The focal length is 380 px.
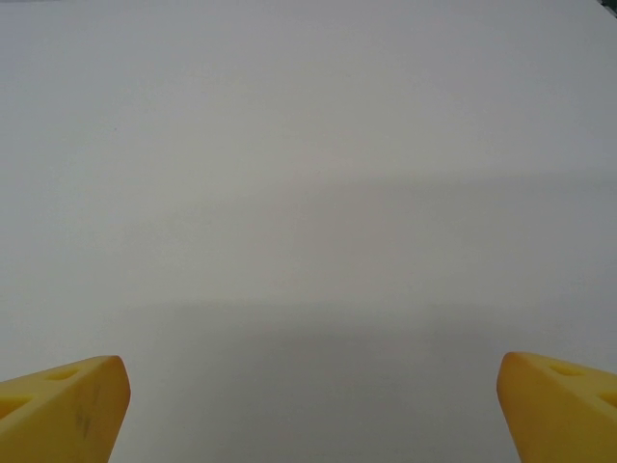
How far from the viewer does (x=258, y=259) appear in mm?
179

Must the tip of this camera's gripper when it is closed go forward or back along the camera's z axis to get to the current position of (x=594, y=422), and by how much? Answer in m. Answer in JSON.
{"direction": "back", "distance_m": 0.029}

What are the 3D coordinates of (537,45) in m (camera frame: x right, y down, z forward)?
(0.176, -0.143, 0.289)

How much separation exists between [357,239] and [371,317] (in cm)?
4.1

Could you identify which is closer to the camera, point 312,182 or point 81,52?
point 312,182

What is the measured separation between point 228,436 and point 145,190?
139mm

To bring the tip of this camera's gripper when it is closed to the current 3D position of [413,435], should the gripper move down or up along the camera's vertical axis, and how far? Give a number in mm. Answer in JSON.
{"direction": "down", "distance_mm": 35}

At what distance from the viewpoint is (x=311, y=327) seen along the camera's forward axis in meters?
0.156

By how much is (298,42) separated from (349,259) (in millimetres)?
215

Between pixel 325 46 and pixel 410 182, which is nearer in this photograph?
pixel 410 182

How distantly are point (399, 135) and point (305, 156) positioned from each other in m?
0.060

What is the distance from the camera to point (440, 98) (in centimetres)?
25.1

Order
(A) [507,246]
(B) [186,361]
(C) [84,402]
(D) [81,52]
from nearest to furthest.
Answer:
(C) [84,402], (B) [186,361], (A) [507,246], (D) [81,52]

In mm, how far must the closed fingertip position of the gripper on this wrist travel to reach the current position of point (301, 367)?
56

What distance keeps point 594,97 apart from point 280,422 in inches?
10.79

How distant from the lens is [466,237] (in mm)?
180

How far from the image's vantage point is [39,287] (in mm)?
175

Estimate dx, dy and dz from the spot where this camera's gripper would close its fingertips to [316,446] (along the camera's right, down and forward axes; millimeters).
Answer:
(1, 39, 36)

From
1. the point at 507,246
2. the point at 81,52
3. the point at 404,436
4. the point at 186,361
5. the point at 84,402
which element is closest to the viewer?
the point at 84,402

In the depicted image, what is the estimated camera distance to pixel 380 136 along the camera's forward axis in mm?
230

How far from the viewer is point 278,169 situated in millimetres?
216

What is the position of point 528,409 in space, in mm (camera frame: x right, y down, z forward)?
(48, 40, 83)

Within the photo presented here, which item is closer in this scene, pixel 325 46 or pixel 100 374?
pixel 100 374

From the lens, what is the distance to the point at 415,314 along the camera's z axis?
0.516 feet

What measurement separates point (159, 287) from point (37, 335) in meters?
0.053

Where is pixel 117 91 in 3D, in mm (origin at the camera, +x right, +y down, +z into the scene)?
(-143, -103, 277)

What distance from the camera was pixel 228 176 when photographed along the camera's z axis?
21.5 cm
